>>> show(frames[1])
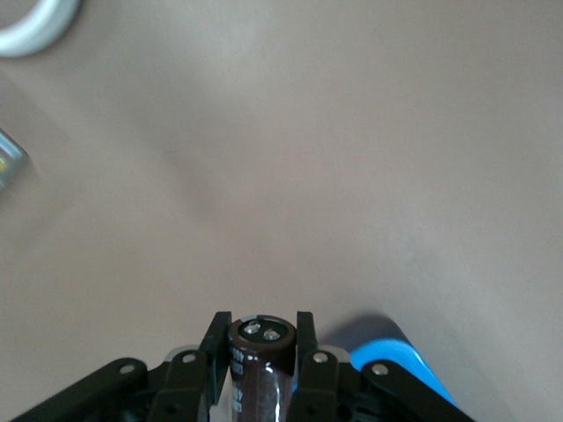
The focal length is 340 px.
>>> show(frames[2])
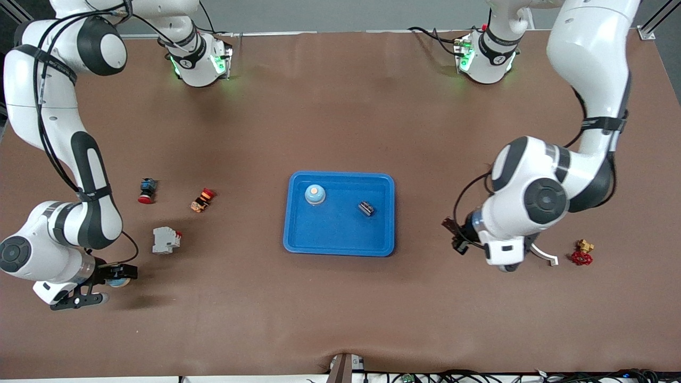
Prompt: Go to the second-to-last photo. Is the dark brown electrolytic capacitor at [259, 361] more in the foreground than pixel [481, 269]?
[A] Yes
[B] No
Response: [A]

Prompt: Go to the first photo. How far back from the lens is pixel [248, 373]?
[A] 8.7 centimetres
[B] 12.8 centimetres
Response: [B]

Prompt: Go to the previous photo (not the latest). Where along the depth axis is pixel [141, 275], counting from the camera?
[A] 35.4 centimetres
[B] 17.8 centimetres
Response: [A]

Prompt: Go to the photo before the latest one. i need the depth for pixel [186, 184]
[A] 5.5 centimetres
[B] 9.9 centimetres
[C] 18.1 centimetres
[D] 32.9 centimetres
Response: [D]

